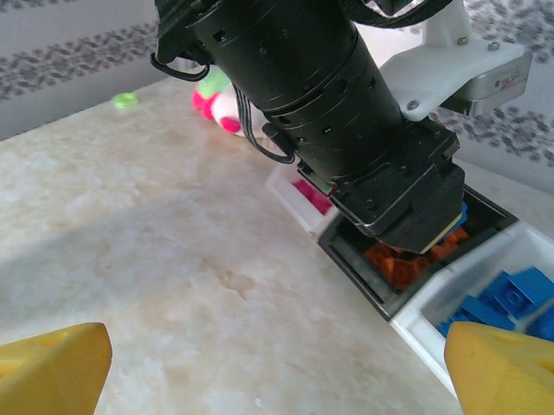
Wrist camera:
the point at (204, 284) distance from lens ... 38.7 centimetres
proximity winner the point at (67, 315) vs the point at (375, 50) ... the point at (67, 315)
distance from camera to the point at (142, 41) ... 77.7 centimetres
